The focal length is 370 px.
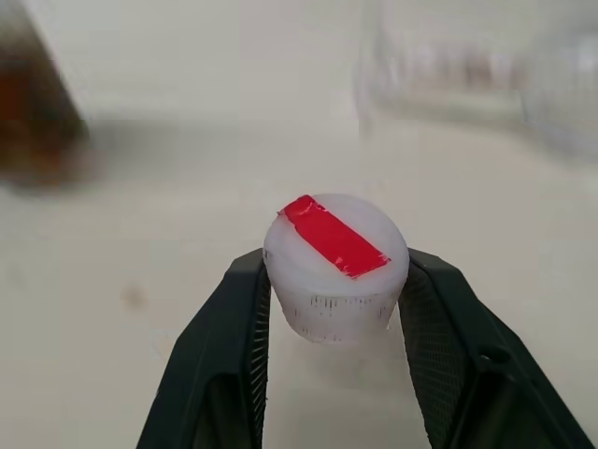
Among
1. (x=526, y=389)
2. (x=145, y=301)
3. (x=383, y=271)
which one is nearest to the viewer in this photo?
(x=526, y=389)

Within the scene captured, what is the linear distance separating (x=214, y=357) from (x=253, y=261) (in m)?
0.029

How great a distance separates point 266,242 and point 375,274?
26 millimetres

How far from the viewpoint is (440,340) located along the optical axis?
69 millimetres

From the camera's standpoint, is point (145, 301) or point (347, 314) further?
point (145, 301)

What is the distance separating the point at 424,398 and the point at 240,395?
40 millimetres

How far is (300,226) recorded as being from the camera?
0.274 ft

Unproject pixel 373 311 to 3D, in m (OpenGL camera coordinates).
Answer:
(0.017, -0.018, -0.079)

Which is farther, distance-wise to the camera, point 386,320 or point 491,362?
point 386,320

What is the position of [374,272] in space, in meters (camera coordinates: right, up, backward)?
(0.017, -0.010, -0.077)

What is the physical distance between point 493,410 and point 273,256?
0.163 ft

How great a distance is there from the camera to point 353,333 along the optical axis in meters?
0.082

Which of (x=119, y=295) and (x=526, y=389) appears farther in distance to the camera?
(x=119, y=295)

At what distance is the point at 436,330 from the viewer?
70 millimetres

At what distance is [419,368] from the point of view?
0.079 m

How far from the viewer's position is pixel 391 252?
0.263 feet

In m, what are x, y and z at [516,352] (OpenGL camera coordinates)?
(0.038, -0.022, -0.062)

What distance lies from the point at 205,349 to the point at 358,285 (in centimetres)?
3.2

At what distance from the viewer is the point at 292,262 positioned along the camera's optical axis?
0.079 meters

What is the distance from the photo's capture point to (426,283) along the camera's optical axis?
3.01 inches

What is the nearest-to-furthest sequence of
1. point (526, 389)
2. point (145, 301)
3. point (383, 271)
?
point (526, 389)
point (383, 271)
point (145, 301)

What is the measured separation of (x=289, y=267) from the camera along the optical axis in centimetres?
7.9
